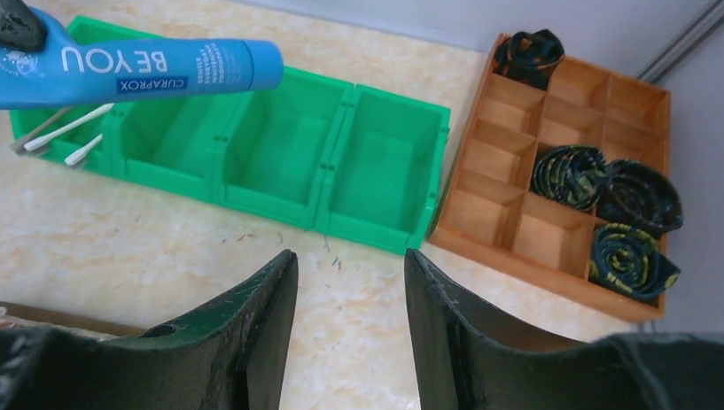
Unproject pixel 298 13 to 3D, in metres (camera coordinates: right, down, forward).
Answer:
(-0.105, -0.314, 0.626)

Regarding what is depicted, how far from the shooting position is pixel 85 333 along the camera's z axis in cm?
37.2

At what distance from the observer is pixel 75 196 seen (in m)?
0.459

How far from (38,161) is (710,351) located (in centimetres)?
62.3

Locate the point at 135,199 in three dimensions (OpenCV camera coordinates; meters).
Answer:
(-0.277, -0.006, 0.464)

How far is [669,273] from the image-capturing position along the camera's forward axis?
1.345ft

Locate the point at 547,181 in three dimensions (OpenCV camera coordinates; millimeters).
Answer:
(225, -29, 463)

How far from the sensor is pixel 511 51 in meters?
0.538

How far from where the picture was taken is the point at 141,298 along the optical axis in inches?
16.38

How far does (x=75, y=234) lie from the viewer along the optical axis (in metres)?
0.439

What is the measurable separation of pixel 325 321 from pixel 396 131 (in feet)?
0.840

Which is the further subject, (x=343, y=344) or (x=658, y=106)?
(x=658, y=106)

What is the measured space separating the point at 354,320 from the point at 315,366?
0.063 meters

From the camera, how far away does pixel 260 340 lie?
0.297 ft

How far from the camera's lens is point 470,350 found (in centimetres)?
6.6

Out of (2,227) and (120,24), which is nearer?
(2,227)

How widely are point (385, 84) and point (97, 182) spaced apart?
409 millimetres

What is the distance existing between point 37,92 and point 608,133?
2.010 ft

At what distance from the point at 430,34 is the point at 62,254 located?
60.1 cm

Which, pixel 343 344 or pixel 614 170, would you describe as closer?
pixel 343 344

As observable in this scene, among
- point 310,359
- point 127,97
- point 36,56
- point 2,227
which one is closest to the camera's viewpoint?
point 36,56

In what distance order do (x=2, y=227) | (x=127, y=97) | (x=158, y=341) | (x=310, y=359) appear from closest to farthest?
(x=158, y=341) < (x=127, y=97) < (x=310, y=359) < (x=2, y=227)

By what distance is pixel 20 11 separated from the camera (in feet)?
0.478
